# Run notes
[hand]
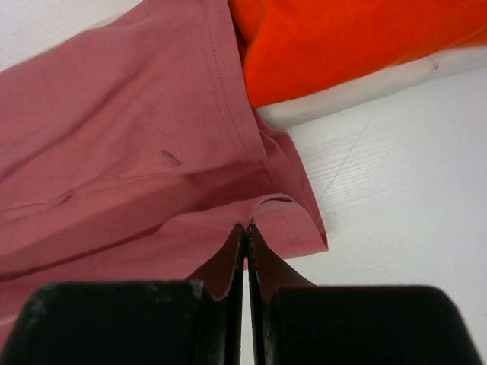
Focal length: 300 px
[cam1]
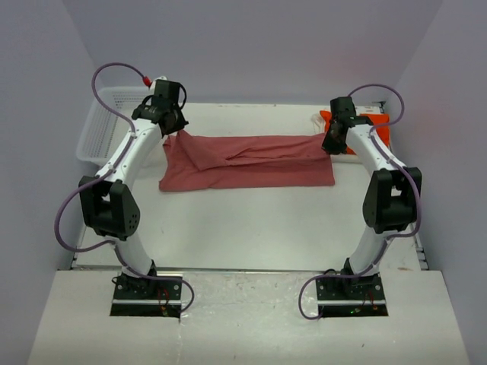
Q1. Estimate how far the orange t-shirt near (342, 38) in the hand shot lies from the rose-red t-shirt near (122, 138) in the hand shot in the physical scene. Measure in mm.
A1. 159 mm

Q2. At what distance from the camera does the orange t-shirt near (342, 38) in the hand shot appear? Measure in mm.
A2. 156 mm

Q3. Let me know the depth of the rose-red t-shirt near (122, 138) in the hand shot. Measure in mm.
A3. 215 mm

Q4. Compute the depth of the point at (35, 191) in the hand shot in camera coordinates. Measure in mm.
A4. 248 mm

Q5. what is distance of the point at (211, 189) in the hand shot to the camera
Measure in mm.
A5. 249 mm

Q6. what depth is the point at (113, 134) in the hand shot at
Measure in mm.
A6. 215 mm

